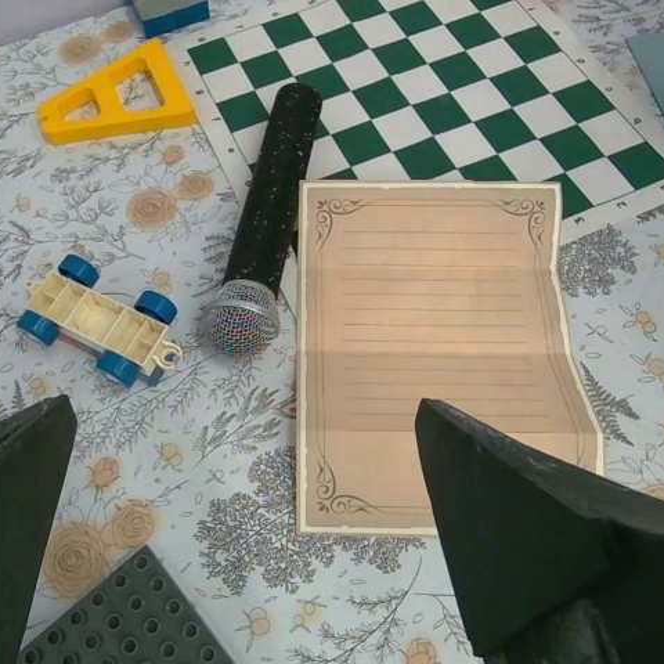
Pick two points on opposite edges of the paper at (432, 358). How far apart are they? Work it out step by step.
Physical size ≈ 18.5 cm
Edge pixels: (298, 358), (570, 358)
Size in the image = 570 - 298 = 272 px
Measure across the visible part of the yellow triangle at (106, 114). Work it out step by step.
Physical size ≈ 12.2 cm
Edge pixels: (51, 142), (179, 78)
Size in the image = √((179 - 51)² + (142 - 78)²) = 143 px
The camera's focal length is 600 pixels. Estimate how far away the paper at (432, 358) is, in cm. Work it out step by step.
Depth = focal length × physical size / size in the image = 600 × 18.5 / 272 = 40.8 cm
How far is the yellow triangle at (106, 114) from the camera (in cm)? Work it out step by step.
Depth = focal length × physical size / size in the image = 600 × 12.2 / 143 = 51.2 cm
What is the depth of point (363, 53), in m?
0.525
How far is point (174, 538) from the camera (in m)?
0.371
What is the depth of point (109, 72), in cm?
51.9
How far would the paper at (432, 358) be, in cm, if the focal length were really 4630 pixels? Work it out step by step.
Depth = focal length × physical size / size in the image = 4630 × 18.5 / 272 = 314.9 cm
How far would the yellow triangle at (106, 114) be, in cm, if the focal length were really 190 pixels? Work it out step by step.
Depth = focal length × physical size / size in the image = 190 × 12.2 / 143 = 16.2 cm
